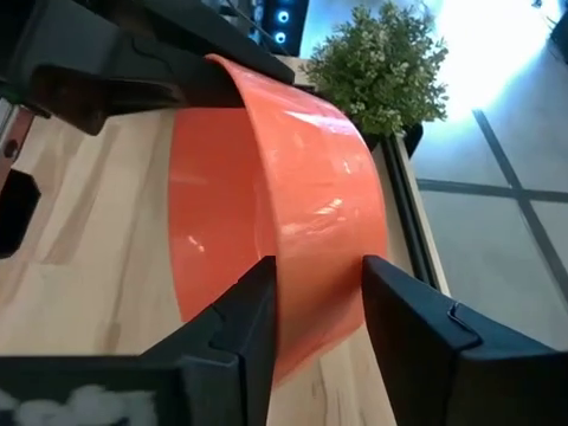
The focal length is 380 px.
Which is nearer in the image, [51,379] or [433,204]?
[51,379]

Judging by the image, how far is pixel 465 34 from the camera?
9.278 ft

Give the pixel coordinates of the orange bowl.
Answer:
[272,225]

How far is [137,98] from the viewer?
0.458ft

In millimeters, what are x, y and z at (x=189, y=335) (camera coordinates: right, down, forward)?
(-15, 20, 63)

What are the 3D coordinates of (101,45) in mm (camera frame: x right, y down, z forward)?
(-55, -50, 115)

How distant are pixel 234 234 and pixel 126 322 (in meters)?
0.268

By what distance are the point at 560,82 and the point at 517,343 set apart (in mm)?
3288

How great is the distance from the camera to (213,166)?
0.625 ft

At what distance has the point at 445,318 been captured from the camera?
68 mm

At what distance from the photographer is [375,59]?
0.429 metres

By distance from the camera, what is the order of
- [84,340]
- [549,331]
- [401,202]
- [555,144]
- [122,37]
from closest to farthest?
[122,37] < [84,340] < [401,202] < [549,331] < [555,144]

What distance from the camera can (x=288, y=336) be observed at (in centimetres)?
9.8

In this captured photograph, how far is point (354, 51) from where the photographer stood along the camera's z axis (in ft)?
1.434

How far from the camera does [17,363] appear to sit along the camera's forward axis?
0.035 meters

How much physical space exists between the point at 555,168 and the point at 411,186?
191.9 centimetres

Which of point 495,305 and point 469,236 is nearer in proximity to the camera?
point 495,305

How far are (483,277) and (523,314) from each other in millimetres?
189
